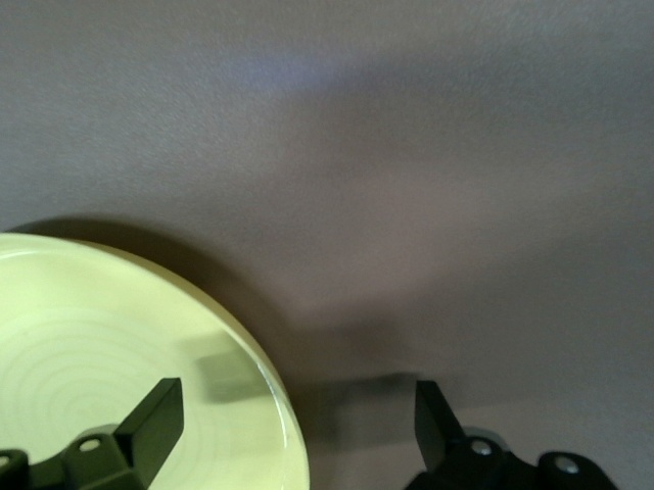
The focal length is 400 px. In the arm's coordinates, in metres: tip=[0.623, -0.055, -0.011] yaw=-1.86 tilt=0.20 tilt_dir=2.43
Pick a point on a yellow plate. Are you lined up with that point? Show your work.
Yellow plate: pixel (92, 337)
Where the gripper would land: (303, 390)
Gap right in the picture ≈ -0.079 m
Gap up in the picture ≈ 0.029 m
Picture right, in the arm's axes = (cos(yaw), sin(yaw)) = (cos(-1.86), sin(-1.86)) = (-0.285, -0.958)
Picture up, in the arm's axes = (-sin(yaw), cos(yaw)) = (0.958, -0.285)
Move = gap right × picture right + gap up × picture up = -0.079 × (-0.285, -0.958) + 0.029 × (0.958, -0.285) = (0.050, 0.067) m
Goal = tip + move = (0.623, -0.055) + (0.050, 0.067) = (0.673, 0.012) m
Length of the move = √(0.050² + 0.067²) = 0.084 m
Lined up (within 0.02 m)? 0.084 ≥ 0.02, so no
